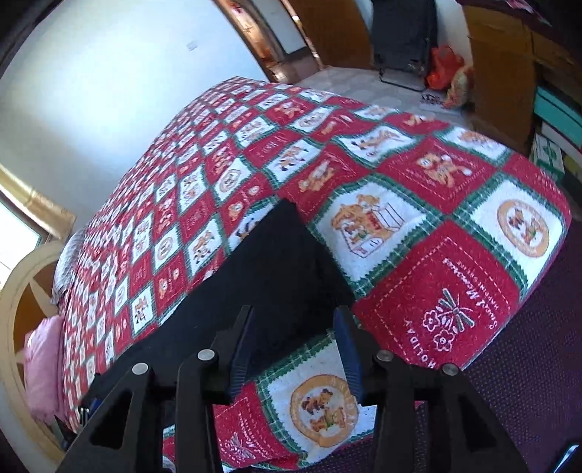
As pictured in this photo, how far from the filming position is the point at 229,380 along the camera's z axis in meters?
0.065

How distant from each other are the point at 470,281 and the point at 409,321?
45 millimetres

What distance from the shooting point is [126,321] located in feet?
1.157

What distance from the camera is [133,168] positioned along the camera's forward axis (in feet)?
3.799

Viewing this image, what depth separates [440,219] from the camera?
135 millimetres

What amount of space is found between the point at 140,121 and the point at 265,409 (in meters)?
2.479

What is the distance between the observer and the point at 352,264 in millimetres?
154

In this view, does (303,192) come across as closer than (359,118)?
Yes

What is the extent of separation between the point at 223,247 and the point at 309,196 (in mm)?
128

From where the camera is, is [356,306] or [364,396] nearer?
[364,396]

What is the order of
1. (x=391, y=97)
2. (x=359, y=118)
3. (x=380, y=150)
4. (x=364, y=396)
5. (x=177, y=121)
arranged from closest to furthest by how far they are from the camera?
(x=364, y=396), (x=380, y=150), (x=359, y=118), (x=177, y=121), (x=391, y=97)

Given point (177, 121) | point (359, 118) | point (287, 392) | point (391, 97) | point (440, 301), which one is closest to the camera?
point (440, 301)

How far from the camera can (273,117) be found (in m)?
0.472

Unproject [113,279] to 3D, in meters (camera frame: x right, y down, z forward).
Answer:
(-0.500, 0.113, 0.492)

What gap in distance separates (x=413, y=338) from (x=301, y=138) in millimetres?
325

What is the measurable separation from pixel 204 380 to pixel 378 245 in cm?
13.4

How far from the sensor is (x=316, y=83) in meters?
2.061

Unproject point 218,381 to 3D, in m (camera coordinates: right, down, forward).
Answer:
(-0.025, 0.049, 0.063)

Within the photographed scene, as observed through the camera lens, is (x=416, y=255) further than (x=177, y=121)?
No

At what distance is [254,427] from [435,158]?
0.914ft

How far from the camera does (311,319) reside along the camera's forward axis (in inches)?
5.86

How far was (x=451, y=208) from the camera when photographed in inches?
5.31

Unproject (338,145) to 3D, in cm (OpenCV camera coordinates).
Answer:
(5.8, -11.3, 26.1)
